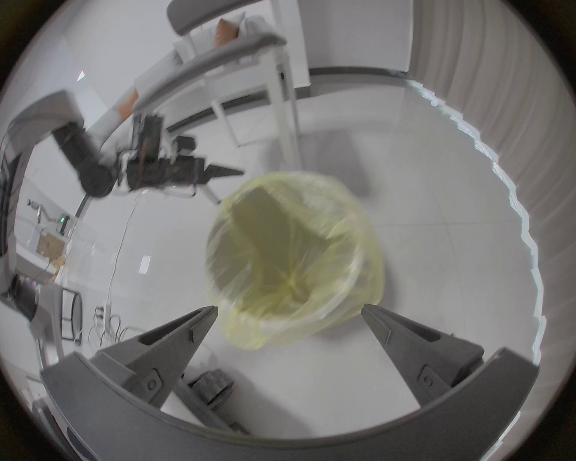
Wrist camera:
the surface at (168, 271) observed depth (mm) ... 500
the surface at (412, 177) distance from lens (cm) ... 47
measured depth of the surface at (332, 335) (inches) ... 13
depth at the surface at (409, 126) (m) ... 0.61
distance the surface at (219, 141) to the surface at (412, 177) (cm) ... 103
